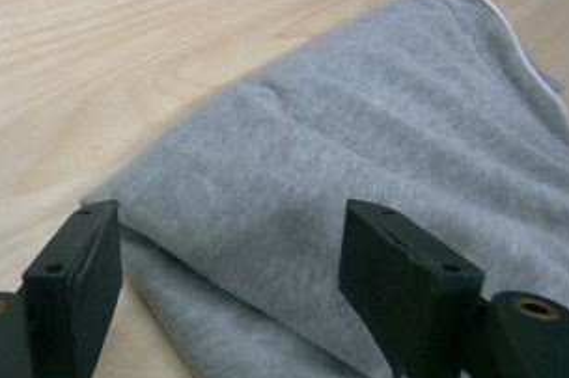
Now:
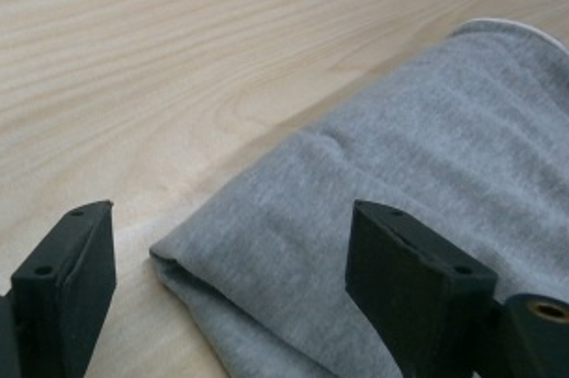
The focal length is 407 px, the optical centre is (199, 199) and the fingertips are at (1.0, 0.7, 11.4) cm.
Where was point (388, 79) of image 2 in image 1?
[333, 34]
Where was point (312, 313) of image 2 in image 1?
[244, 254]
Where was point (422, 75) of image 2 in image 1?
[367, 31]
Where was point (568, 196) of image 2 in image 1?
[504, 146]
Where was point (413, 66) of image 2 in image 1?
[359, 22]
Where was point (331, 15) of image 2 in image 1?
out of view
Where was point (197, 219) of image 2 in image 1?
[125, 169]
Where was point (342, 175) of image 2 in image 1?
[274, 122]
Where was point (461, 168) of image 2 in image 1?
[399, 118]
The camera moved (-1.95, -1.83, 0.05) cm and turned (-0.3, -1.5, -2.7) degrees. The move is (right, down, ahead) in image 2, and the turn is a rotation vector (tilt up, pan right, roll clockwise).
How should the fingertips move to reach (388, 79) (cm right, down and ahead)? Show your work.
In image 1: (333, 34)
Lens distortion: small
Without the rotation = (333, 34) rotated by (0.3, 1.5, 2.7) degrees = (353, 37)
Parallax in y = 37 - 79 = -42 px
Pixels from centre = 37 - 199 = -162 px
Depth = (focal length * move down - pixels from centre * move ahead) / parallax = (407 * (-1.83) - (-162) * 0.05) / (-42) = (-744.81 - (-8.1)) / (-42) = -736.71 / (-42) = 17.5 cm
Right of the camera = (x - centre x) * depth / focal length = (388 - 199) * 17.5 / 407 = 8.1 cm
Down from the camera = (y - centre y) * depth / focal length = (79 - 199) * 17.5 / 407 = -5.2 cm
From the fingertips = (right, down, depth) - fingertips = (8.1, -5.2, 17.5) - (1.0, 0.7, 11.4) = (7.1, -5.9, 6.1) cm
Would the fingertips close on that exact spot? no
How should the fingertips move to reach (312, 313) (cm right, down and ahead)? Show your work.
In image 1: (244, 254)
Lens distortion: small
Without the rotation = (244, 254) rotated by (0.3, 1.5, 2.7) degrees = (252, 254)
Parallax in x = 252 - 312 = -60 px
Pixels from centre = 252 - 199 = 53 px
Depth = (focal length * move right - pixels from centre * move ahead) / parallax = (407 * (-1.95) - 53 * 0.05) / (-60) = (-793.65 - 2.65) / (-60) = -796.3 / (-60) = 13.3 cm
Right of the camera = (x - centre x) * depth / focal length = (312 - 199) * 13.3 / 407 = 3.7 cm
Down from the camera = (y - centre y) * depth / focal length = (313 - 199) * 13.3 / 407 = 3.7 cm
From the fingertips = (right, down, depth) - fingertips = (3.7, 3.7, 13.3) - (1.0, 0.7, 11.4) = (2.7, 3.0, 1.9) cm
Would the fingertips close on that exact spot? no
